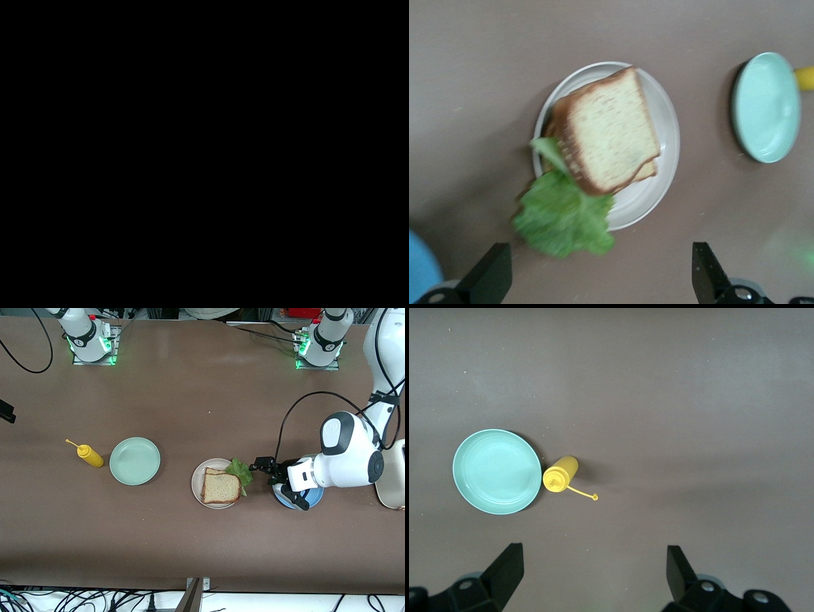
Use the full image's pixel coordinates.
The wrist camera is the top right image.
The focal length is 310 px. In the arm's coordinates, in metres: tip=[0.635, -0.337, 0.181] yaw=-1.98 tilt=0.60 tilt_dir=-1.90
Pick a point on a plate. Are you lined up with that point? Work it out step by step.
Plate: pixel (668, 146)
Spot straight below the gripper: (509, 187)
Error right in the picture ≈ 0.207 m
Error up in the picture ≈ 0.030 m
Picture right, in the arm's axes = (cos(yaw), sin(yaw)) = (cos(-1.98), sin(-1.98)) = (-0.398, -0.917)
Picture up, in the arm's axes = (-sin(yaw), cos(yaw)) = (0.917, -0.398)
Move = error right × picture right + error up × picture up = 0.207 × (-0.398, -0.917) + 0.030 × (0.917, -0.398) = (-0.055, -0.202) m
Goal = tip + move = (0.635, -0.337) + (-0.055, -0.202) = (0.580, -0.539) m
Length of the move = √((-0.055)² + (-0.202)²) = 0.209 m
Lined up (within 0.02 m)? 0.209 ≥ 0.02, so no
